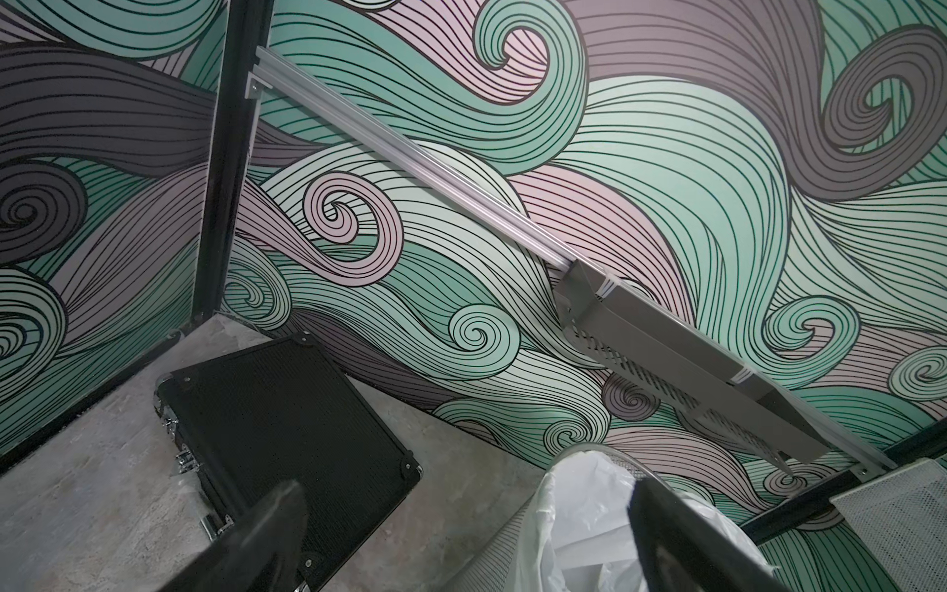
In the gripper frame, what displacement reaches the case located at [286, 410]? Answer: left by 0.244 m / down by 0.236 m / forward by 0.275 m
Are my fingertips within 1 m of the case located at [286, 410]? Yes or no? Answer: yes
